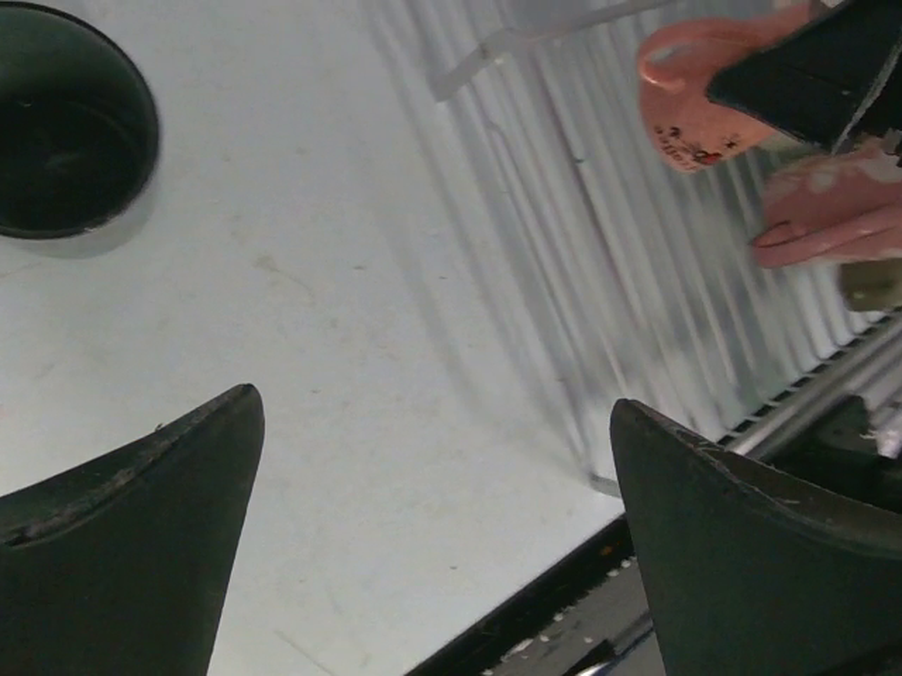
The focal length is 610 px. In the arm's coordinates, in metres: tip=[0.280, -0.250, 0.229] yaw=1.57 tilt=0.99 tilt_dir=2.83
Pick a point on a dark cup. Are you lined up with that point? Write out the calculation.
Dark cup: pixel (20, 116)
Where the gripper would land if it went straight down: (277, 387)
Offset right in the image ≈ -0.126 m
Offset up in the image ≈ 0.134 m
Image right, in the arm's axes = (cos(yaw), sin(yaw)) = (cos(1.57), sin(1.57)) = (0.001, 1.000)
Image up, in the arm's axes = (-sin(yaw), cos(yaw)) = (-1.000, 0.001)
Move = offset right × image right + offset up × image up = -0.126 × (0.001, 1.000) + 0.134 × (-1.000, 0.001) = (-0.134, -0.126) m
Target = tip + move = (0.280, -0.250) + (-0.134, -0.126) = (0.146, -0.376) m
Length of the move = √((-0.134)² + (-0.126)²) = 0.184 m
Lined up (within 0.02 m)? 0.184 ≥ 0.02, so no
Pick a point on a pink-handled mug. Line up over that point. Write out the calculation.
Pink-handled mug: pixel (853, 207)
Where the gripper would land if it went straight down: (277, 387)
Offset right in the image ≈ 0.349 m
Offset up in the image ≈ 0.112 m
Image right, in the arm's axes = (cos(yaw), sin(yaw)) = (cos(1.57), sin(1.57)) = (0.001, 1.000)
Image up, in the arm's axes = (-sin(yaw), cos(yaw)) = (-1.000, 0.001)
Move = offset right × image right + offset up × image up = 0.349 × (0.001, 1.000) + 0.112 × (-1.000, 0.001) = (-0.112, 0.349) m
Target = tip + move = (0.280, -0.250) + (-0.112, 0.349) = (0.168, 0.099) m
Length of the move = √((-0.112)² + 0.349²) = 0.367 m
Lined up to begin with (within 0.02 m)? 0.367 ≥ 0.02, so no
